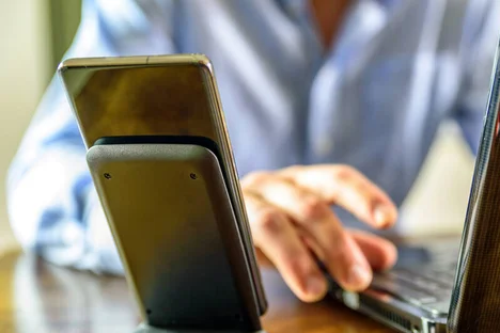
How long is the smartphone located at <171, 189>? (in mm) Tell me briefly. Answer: Physically, the smartphone located at <171, 189> is about 135 mm in length.
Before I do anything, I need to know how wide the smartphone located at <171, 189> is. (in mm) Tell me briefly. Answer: The real width of the smartphone located at <171, 189> is roughly 67 mm.
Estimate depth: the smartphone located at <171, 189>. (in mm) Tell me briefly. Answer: The smartphone located at <171, 189> is at a depth of 474 mm.
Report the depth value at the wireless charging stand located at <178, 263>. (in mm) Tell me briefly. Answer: The camera is separated from the wireless charging stand located at <178, 263> by 497 mm.
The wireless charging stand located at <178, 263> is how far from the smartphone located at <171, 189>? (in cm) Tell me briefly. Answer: The smartphone located at <171, 189> and the wireless charging stand located at <178, 263> are 4 cm apart.
